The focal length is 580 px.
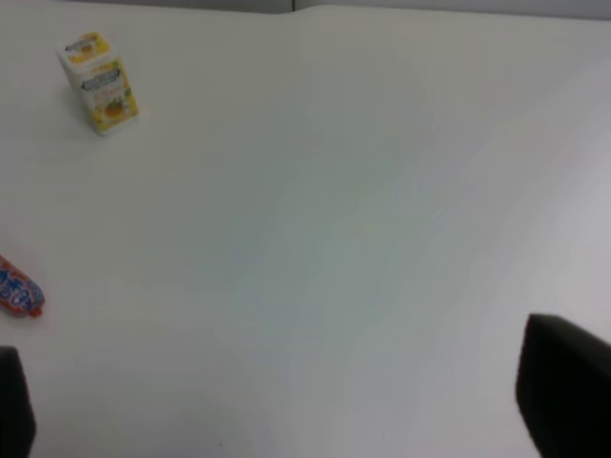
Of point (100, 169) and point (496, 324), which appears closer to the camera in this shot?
point (496, 324)

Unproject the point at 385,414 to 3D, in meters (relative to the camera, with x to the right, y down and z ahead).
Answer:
(0.047, 0.109, 0.372)

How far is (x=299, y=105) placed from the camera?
540 millimetres

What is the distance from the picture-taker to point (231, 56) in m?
0.58

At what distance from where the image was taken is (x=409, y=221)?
1.511 feet

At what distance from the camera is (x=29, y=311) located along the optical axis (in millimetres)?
402

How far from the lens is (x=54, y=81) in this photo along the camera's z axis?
22.15 inches

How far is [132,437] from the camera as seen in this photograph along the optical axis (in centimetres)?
36.5

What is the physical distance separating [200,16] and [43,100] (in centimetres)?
18.4

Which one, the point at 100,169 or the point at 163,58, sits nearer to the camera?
the point at 100,169

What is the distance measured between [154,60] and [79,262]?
0.24 metres

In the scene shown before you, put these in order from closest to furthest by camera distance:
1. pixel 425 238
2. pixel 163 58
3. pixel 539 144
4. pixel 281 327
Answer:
pixel 281 327 < pixel 425 238 < pixel 539 144 < pixel 163 58

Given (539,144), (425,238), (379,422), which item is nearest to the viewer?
(379,422)

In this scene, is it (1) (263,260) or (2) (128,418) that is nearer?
(2) (128,418)

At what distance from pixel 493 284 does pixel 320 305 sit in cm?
12.6

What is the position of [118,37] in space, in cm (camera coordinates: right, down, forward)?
(-19.6, -20.7, 60.1)

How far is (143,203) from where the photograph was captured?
1.556 feet

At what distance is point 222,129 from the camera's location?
524 millimetres

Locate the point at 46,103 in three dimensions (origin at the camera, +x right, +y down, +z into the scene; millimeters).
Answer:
(-244, -127, 545)

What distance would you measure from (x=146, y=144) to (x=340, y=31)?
0.770 feet

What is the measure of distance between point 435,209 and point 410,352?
0.418 feet

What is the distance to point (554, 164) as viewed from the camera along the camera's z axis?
49.4 centimetres

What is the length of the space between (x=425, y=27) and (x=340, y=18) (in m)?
0.09
